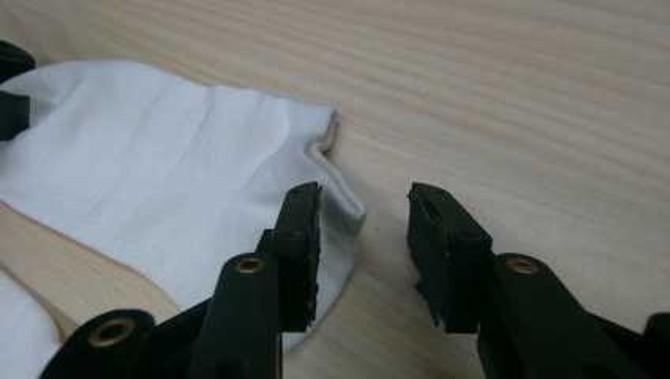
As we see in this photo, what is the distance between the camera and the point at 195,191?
13.6 centimetres

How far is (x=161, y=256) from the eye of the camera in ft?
0.418

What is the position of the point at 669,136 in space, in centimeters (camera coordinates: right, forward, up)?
(11.3, 11.5, 1.8)

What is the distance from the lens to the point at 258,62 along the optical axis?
15.8 centimetres

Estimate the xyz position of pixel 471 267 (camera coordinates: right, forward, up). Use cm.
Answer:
(2.8, 7.0, -1.6)

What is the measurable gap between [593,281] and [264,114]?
5.07 inches

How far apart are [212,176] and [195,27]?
89 millimetres

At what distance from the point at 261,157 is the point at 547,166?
105 millimetres

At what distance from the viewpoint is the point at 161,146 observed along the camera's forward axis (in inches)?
5.83

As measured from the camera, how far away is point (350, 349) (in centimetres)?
10.5

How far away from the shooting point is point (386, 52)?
14.9cm

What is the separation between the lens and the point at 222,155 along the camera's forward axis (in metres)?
0.141

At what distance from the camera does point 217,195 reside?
5.28 inches

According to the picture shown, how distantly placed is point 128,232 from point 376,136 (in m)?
0.104

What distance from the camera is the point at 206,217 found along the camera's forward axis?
0.430 ft

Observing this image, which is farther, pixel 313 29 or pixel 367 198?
pixel 313 29

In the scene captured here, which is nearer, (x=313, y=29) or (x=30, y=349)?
(x=30, y=349)

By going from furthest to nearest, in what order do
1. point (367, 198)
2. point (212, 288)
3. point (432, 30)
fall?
point (432, 30) → point (367, 198) → point (212, 288)

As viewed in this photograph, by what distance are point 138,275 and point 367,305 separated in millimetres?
85

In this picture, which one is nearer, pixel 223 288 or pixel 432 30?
pixel 223 288

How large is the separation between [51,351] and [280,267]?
0.107 meters

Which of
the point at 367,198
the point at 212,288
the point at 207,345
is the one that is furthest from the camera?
the point at 367,198

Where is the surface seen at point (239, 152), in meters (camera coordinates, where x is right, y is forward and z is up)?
(-0.039, 0.140, 0.015)
